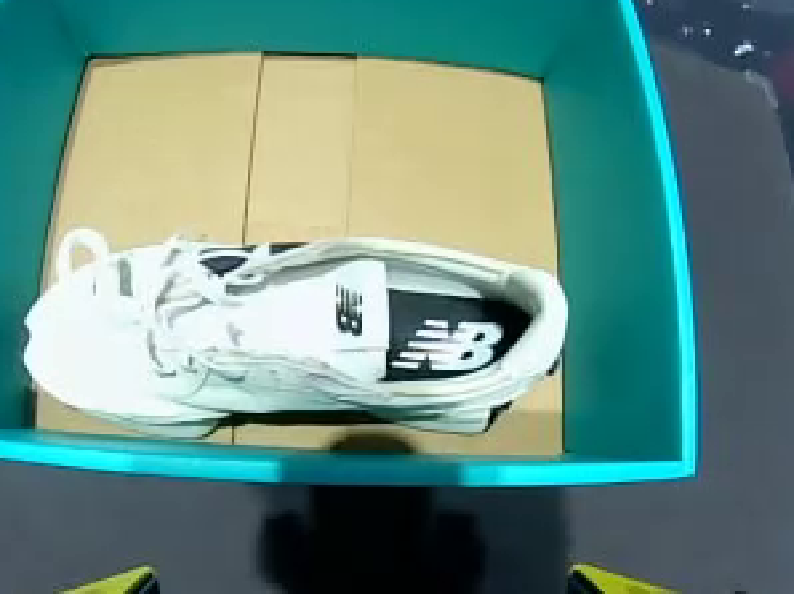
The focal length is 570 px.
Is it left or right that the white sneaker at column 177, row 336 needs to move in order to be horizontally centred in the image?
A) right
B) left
A
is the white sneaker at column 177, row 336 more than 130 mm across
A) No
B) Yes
A
